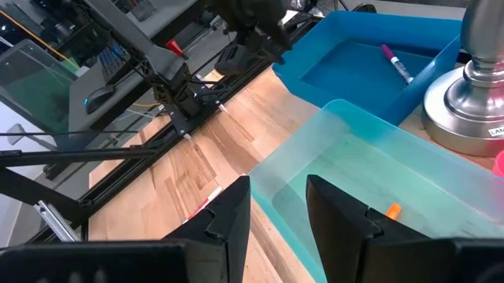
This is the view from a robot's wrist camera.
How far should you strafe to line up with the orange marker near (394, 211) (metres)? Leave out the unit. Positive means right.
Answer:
+0.15
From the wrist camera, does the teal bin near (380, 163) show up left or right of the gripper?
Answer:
right
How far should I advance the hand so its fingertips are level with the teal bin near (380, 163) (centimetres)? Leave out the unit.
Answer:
22
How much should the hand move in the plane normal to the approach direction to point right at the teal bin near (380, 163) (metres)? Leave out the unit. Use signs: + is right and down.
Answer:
(+0.16, +0.09)
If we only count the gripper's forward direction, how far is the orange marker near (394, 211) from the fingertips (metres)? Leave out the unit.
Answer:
0.16
